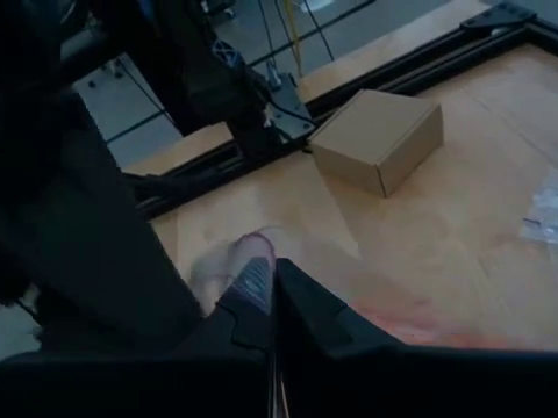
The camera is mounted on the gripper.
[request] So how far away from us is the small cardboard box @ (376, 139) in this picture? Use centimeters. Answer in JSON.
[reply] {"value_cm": 40.9}
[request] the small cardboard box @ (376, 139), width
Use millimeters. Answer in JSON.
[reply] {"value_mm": 119}
